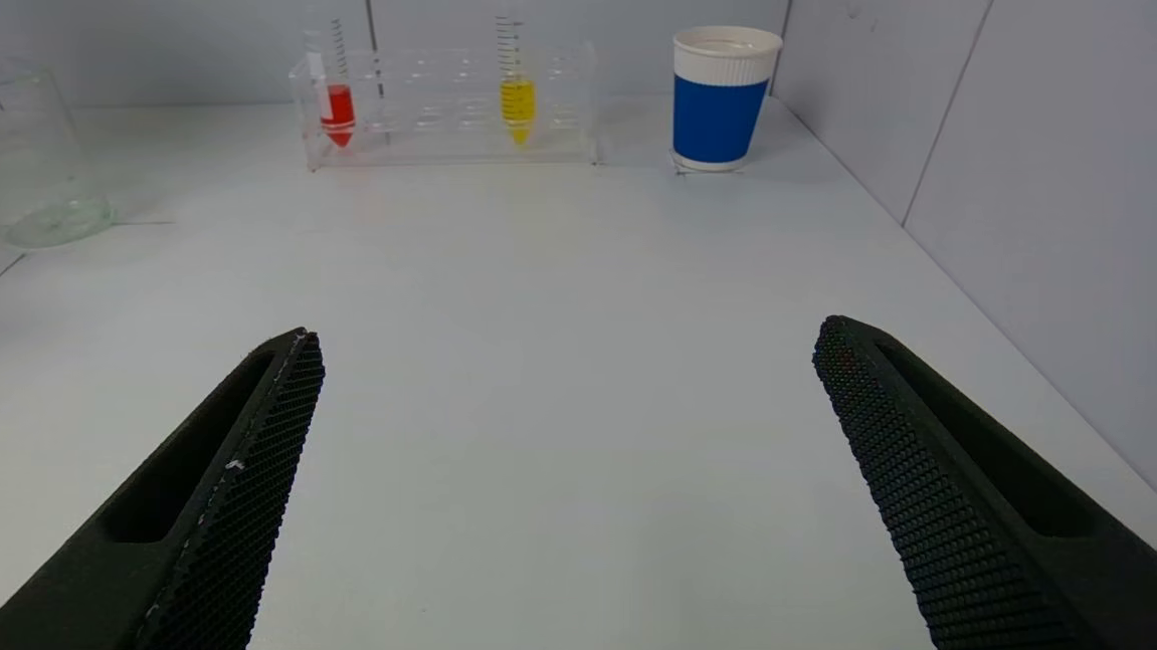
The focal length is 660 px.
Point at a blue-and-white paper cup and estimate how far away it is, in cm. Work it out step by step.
Pixel: (726, 56)
Edges: (675, 98), (763, 99)
Size in the image = √((763 - 675)² + (99 - 98)²) = 88 px
Physical size ≈ 6.3 cm
Depth = focal length · physical size / size in the image = 660 · 6.3 / 88 = 47.2 cm
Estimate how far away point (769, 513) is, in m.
0.26
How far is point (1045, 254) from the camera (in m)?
0.32
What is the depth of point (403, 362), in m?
0.34
